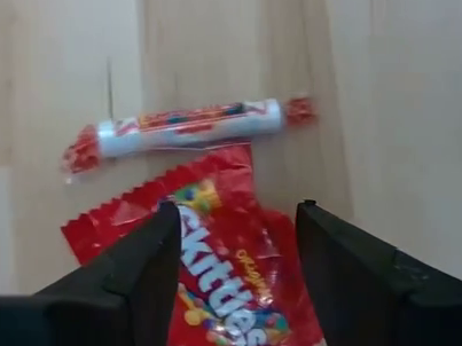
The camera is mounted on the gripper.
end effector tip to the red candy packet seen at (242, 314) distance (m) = 0.040
